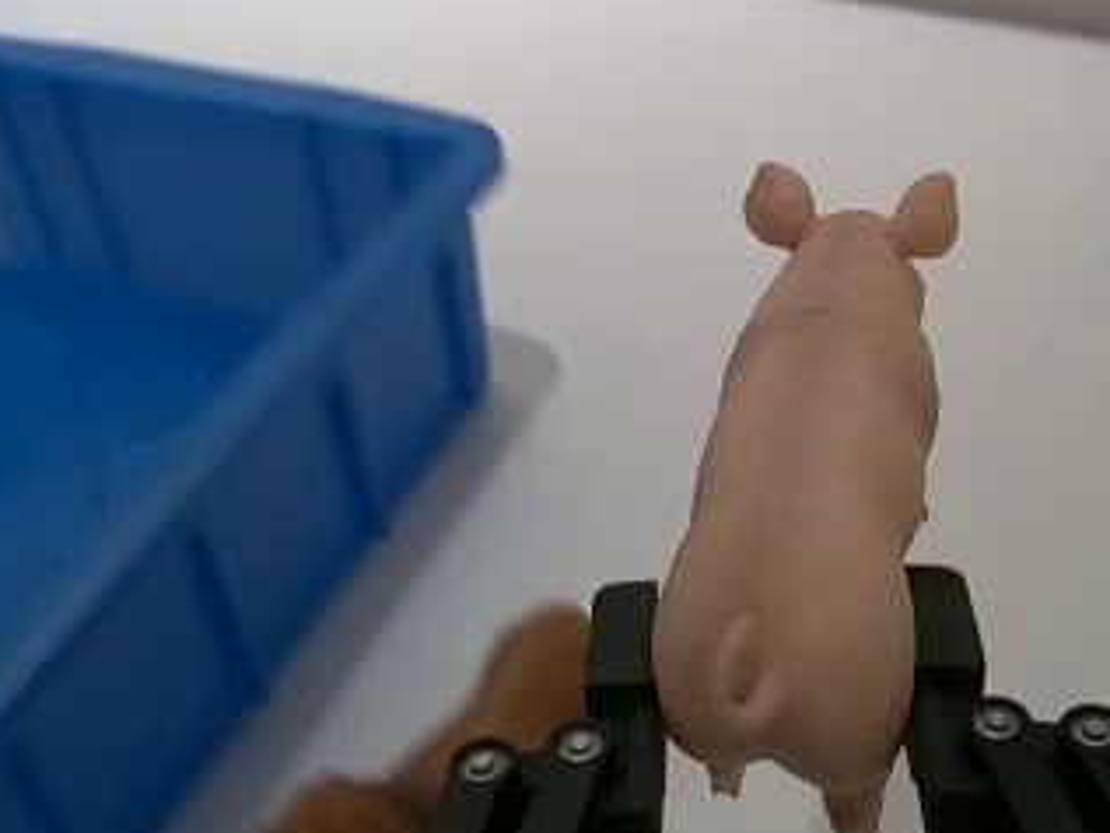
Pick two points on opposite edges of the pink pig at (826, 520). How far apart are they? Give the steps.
Real size ~ 2.7 cm
Edges: (694, 507), (917, 529)
Size in the image = sqrt((917 - 694)**2 + (529 - 507)**2) = 224 px
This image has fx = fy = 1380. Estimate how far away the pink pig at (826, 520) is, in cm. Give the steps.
Distance = focal length * real size / size in the image = 1380 * 2.7 / 224 = 16.6 cm
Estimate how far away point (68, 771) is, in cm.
22.4
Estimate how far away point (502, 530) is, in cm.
32.2
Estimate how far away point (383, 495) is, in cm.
31.1
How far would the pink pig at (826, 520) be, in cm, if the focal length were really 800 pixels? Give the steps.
Distance = focal length * real size / size in the image = 800 * 2.7 / 224 = 9.6 cm
